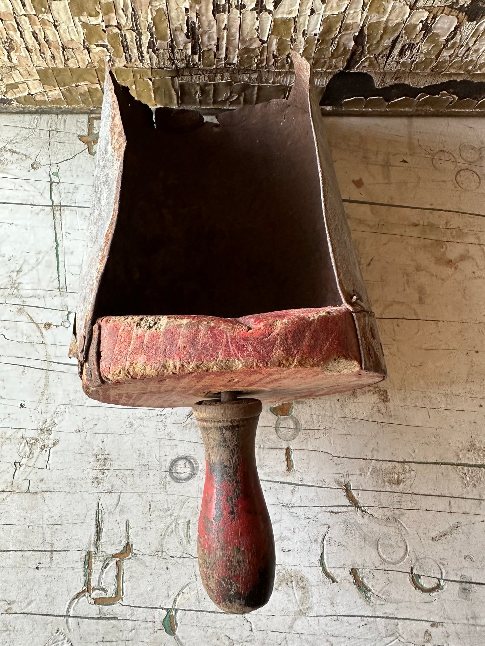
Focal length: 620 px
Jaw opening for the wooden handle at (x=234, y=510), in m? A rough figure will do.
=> 0.03 meters
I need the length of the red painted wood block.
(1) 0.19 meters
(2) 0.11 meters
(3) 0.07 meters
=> (2)
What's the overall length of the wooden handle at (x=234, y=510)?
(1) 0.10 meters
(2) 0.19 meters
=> (1)
